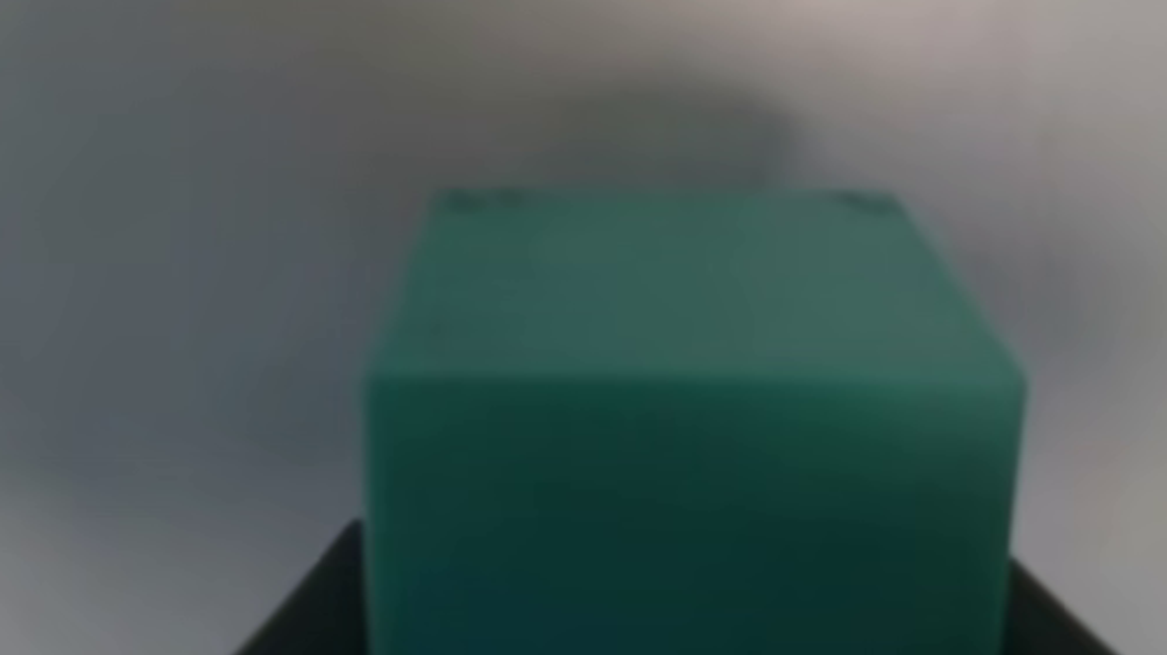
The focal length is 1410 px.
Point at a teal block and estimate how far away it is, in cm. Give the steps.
Pixel: (697, 437)
Endpoints: (369, 489), (1012, 489)
Size in the image = 1012 - 369 = 643 px
Physical size ≈ 3.8 cm
Distance = focal length · physical size / size in the image = 1410 · 3.8 / 643 = 8.3 cm
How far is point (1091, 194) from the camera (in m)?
0.146
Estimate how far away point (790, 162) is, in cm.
14.3
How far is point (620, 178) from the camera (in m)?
0.143
